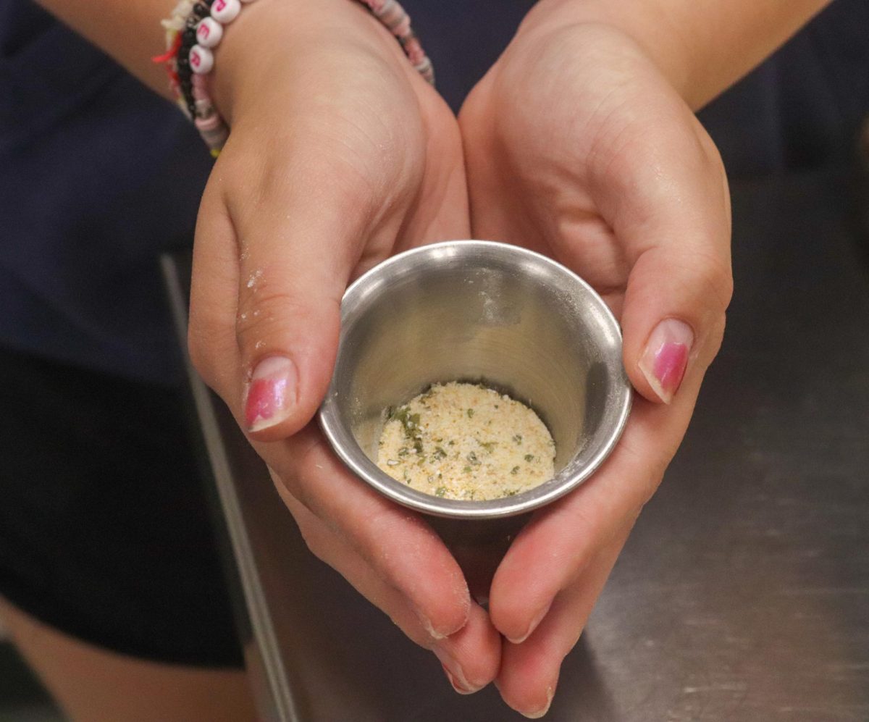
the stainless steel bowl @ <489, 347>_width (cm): 6.9
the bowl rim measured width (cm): 6.3
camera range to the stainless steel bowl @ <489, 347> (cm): 31.9
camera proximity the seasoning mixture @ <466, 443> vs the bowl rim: bowl rim
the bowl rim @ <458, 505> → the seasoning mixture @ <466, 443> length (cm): 5.3
